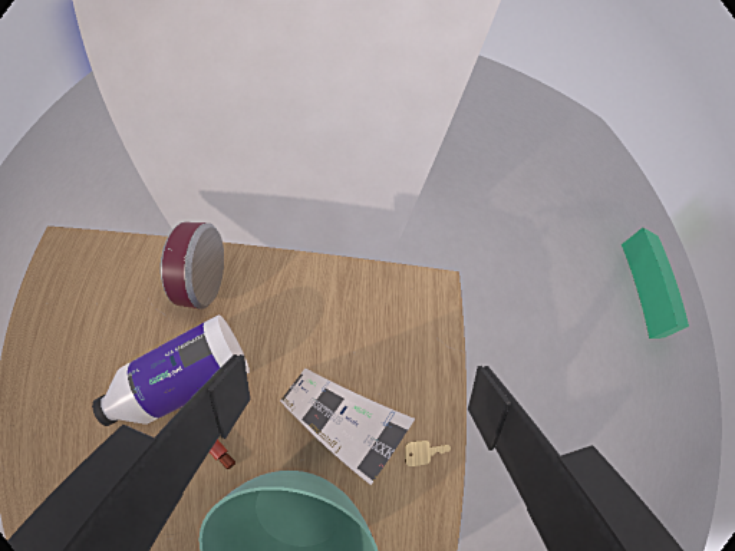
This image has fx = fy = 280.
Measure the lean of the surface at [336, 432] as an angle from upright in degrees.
30°.
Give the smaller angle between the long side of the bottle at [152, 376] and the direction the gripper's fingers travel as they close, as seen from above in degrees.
35°.
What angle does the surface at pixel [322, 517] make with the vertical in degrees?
90°.
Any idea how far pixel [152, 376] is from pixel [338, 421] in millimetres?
159 millimetres.
